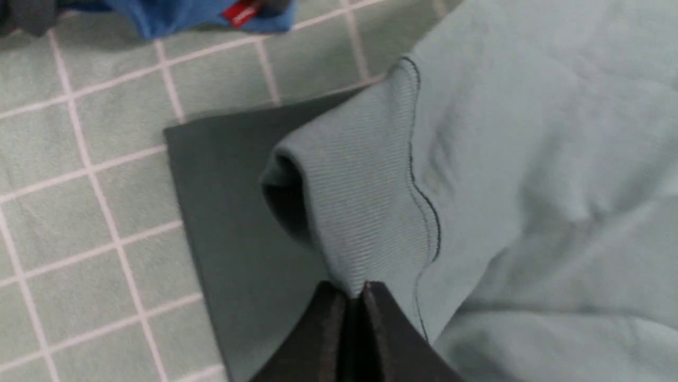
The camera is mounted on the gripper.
1. What's the distance from my viewpoint to the surface at <488, 210> (millimetres)? Return JSON.
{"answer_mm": 235}
2. what is distance of the surface at <535, 188> to the camera
Give it in millimetres. Return JSON.
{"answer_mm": 242}
3. Please determine how far apart the surface at <535, 188> and the surface at <42, 69> are. Give it in millimetres. Return JSON.
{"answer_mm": 248}
4. is the surface at <474, 32> closer than 100 mm to the camera
Return JSON.
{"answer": false}
5. The surface at <483, 163> is how far from the camera (millimetres)? Return JSON.
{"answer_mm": 229}
6. The surface at <660, 42>: more than 100 mm from the lens or not? Return JSON.
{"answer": true}
